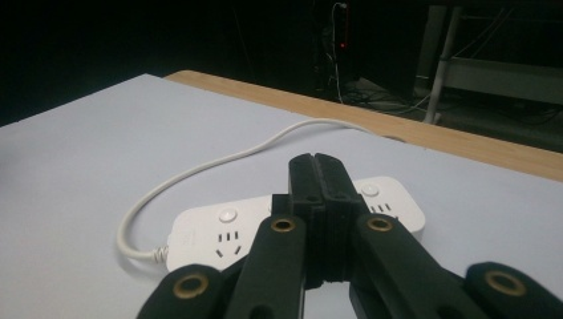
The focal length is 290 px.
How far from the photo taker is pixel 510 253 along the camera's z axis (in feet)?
0.76

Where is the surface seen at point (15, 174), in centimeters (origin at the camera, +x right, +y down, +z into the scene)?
(-33.2, 1.8, 35.9)

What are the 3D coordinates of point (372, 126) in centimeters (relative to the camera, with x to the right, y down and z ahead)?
(14.0, -5.1, 43.7)

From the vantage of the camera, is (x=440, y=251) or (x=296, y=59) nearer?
(x=440, y=251)

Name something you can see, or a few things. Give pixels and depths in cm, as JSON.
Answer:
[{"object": "strip", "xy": [219, 233], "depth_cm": 22.8}]

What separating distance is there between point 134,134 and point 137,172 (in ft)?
0.32

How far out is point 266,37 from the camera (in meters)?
1.51

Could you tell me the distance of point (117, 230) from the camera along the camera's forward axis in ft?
0.85

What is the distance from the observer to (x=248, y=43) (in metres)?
1.51

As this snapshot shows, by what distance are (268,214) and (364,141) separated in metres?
0.19

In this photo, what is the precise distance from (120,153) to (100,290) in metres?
0.21

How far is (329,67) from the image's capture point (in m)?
1.89

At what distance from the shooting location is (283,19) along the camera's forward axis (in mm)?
1460

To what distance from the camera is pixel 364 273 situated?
69 millimetres

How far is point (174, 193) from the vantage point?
1.032ft

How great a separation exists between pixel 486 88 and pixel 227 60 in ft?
4.19

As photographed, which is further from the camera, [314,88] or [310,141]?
[314,88]

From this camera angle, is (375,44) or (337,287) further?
(375,44)
